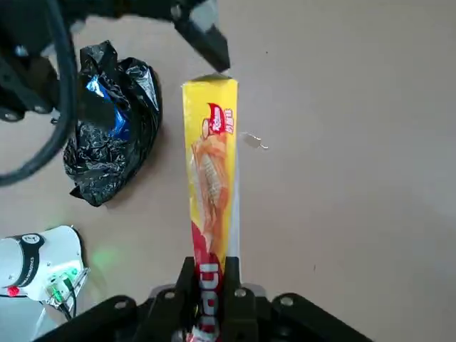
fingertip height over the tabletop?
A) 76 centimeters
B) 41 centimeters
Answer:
B
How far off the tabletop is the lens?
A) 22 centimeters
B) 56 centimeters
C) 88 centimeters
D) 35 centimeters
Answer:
B
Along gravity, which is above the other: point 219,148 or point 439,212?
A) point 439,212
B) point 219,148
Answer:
B
